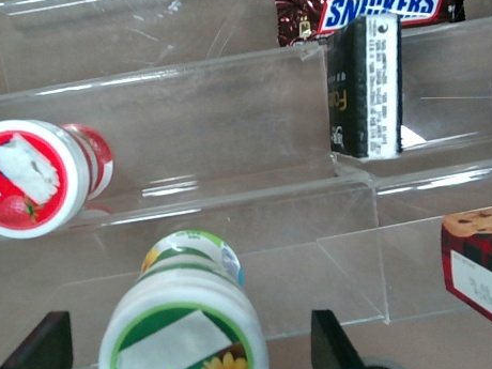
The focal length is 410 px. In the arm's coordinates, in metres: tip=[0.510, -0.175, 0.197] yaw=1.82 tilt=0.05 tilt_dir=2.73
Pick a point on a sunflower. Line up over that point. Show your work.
Sunflower: at (184, 358)
Where the gripper would land: (193, 315)
Gap right in the image: about -0.002 m
Gap up in the image: about -0.003 m
Image right, in the arm's axes = (cos(yaw), sin(yaw)) = (cos(1.82), sin(1.82)) = (-0.247, 0.969)
Image up, in the arm's axes = (-sin(yaw), cos(yaw)) = (-0.969, -0.247)
Move = gap right * image right + gap up * image up = -0.002 * (-0.247, 0.969) + (-0.003) * (-0.969, -0.247) = (0.003, -0.001) m
Target = tip + move = (0.510, -0.175) + (0.003, -0.001) = (0.513, -0.176) m
Distance to move = sqrt(0.003^2 + (-0.001)^2) = 0.003 m
Already lined up (within 0.02 m)? 0.003 < 0.02, so yes
